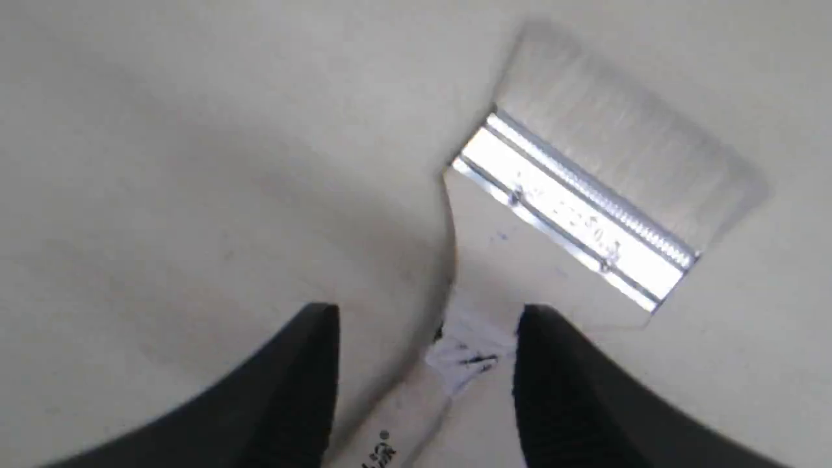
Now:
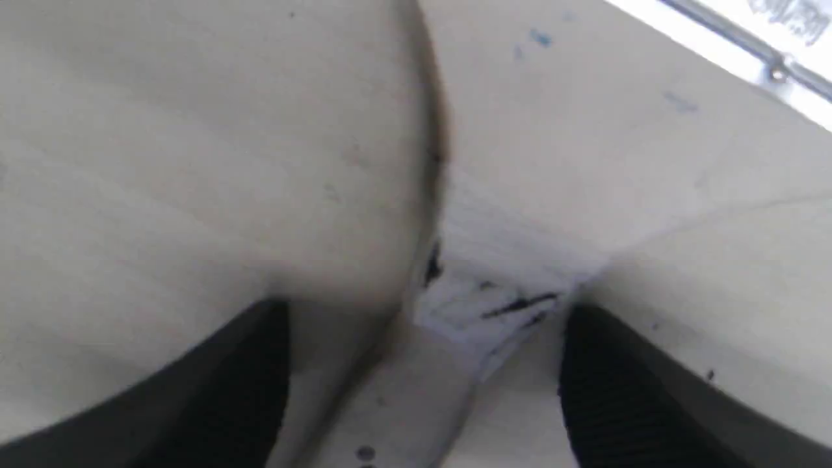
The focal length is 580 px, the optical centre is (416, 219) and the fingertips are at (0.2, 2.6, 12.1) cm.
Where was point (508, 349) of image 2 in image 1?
[469, 385]
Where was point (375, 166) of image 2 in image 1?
[416, 282]
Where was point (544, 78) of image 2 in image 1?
[502, 253]
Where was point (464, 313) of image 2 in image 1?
[449, 360]
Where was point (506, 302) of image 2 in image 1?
[471, 357]
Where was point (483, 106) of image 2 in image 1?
[474, 260]
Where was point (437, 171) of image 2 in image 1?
[448, 288]
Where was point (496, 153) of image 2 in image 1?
[477, 282]
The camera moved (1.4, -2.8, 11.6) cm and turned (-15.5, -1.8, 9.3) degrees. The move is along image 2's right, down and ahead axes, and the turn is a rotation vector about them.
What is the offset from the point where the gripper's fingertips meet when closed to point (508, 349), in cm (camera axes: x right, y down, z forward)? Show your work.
Same point in image 1: (469, 385)
Lens distortion: small
Corrected for the turn = (469, 385) rotated by (15.5, 1.8, -9.3) degrees = (498, 213)
Shift in y = 213 − 349 = -136 px
Pixels from centre = 213 − 219 = -6 px
Depth = (focal length × move down − pixels from centre × move ahead) ÷ shift = (580 × (-2.8) − (-6) × 11.6) ÷ (-136) = (-1624 − (-69.6)) ÷ (-136) = -1554.4 ÷ (-136) = 11.4 cm
Right of the camera = (x − centre x) × depth ÷ focal length = (508 − 416) × 11.4 ÷ 580 = 1.8 cm
Down from the camera = (y − centre y) × depth ÷ focal length = (349 − 219) × 11.4 ÷ 580 = 2.6 cm
From the fingertips = (right, down, depth) − fingertips = (1.8, 2.6, 11.4) − (0.2, 2.6, 12.1) = (1.6, 0.0, -0.7) cm
Would closing now pinch that exact spot? yes
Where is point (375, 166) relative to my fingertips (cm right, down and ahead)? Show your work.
Same point in image 1: (416, 282)
Lens distortion: small
Corrected for the turn = (416, 282) rotated by (15.5, 1.8, -9.3) degrees = (432, 122)
Shift in x = 432 − 375 = 57 px
Pixels from centre = 432 − 416 = 16 px
Depth = (focal length × move right − pixels from centre × move ahead) ÷ shift = (580 × 1.4 − 16 × 11.6) ÷ 57 = (812 − 185.6) ÷ 57 = 626.4 ÷ 57 = 11.0 cm
Right of the camera = (x − centre x) × depth ÷ focal length = (375 − 416) × 11.0 ÷ 580 = -0.8 cm
Down from the camera = (y − centre y) × depth ÷ focal length = (166 − 219) × 11.0 ÷ 580 = -1.0 cm
From the fingertips = (right, down, depth) − fingertips = (-0.8, -1.0, 11.0) − (0.2, 2.6, 12.1) = (-1.0, -3.6, -1.1) cm
Would closing now pinch that exact spot? no
